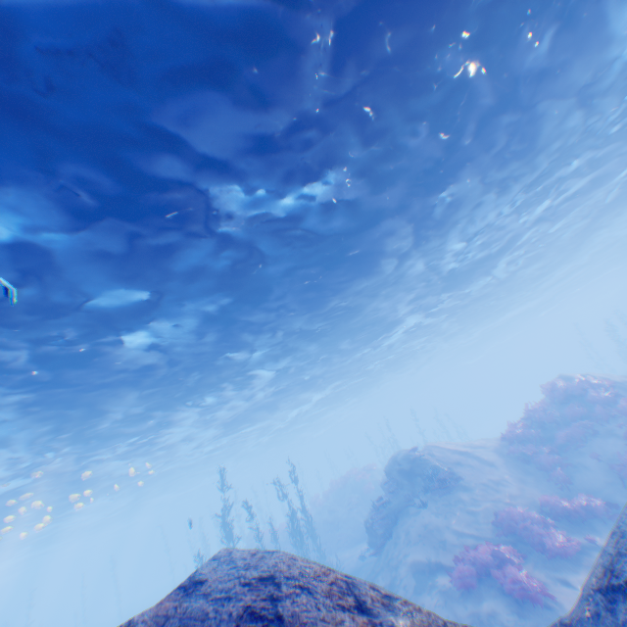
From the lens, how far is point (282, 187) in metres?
8.82

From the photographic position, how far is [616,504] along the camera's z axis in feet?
40.4

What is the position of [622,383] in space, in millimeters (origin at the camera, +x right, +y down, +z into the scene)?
(16961, 3844, 17203)

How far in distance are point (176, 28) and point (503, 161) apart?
11873mm

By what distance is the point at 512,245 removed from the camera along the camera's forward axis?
2041 centimetres

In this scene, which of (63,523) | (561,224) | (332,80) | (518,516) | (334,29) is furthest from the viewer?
(63,523)

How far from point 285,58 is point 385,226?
7.42 m

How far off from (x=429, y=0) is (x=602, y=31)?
6515 millimetres

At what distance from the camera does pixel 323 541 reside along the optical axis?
2548cm

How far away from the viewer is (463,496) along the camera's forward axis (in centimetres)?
1488

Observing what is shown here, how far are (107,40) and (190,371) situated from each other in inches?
551

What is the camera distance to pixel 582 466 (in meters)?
14.5

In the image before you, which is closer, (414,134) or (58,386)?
(414,134)

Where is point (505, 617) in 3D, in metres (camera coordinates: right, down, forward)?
(5.62, 8.93, 9.20)

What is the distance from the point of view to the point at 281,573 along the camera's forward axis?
416 centimetres

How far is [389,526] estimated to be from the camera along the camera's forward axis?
1570 cm

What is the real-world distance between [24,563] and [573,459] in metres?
79.3

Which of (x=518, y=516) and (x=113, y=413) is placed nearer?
(x=518, y=516)

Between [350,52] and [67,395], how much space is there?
52.3 feet

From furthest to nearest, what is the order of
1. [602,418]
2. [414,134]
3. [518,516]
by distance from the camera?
1. [602,418]
2. [518,516]
3. [414,134]

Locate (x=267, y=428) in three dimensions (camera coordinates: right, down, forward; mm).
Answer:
(-5790, 14630, 39844)

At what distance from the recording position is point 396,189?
10.9m

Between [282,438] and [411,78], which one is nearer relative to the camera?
[411,78]
